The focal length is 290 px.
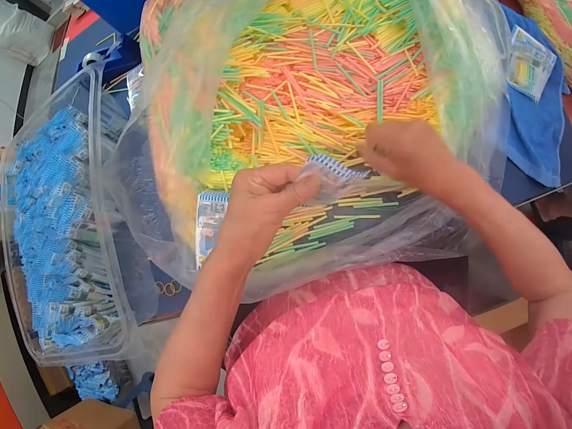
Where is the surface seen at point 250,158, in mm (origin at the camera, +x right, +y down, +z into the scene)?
(-51, -80, 397)

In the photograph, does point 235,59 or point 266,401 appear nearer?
point 266,401

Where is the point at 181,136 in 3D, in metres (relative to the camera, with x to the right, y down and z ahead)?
(-0.140, -0.105, 0.352)

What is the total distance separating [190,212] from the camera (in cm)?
38.0

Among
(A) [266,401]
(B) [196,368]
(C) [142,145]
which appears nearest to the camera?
(A) [266,401]

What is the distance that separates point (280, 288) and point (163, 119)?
0.919 ft

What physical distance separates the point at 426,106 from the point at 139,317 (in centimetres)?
55.0

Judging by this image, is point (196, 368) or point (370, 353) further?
point (196, 368)

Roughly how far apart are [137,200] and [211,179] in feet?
0.351

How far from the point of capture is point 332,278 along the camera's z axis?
34.1 centimetres

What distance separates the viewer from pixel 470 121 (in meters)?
0.305

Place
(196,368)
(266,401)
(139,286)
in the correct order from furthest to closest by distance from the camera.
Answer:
1. (139,286)
2. (196,368)
3. (266,401)

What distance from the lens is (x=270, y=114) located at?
1.211ft

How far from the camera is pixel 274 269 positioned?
356 millimetres

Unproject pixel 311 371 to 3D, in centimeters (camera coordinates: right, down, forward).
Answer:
(2.0, 13.3, 21.5)

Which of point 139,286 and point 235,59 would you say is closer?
point 235,59

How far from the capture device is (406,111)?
14.02 inches

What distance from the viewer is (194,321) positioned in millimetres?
267

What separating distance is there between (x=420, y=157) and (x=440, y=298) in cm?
17.1

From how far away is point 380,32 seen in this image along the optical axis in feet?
1.128

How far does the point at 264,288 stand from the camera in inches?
14.00

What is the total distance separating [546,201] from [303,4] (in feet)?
2.853

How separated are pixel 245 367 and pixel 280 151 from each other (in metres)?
0.275
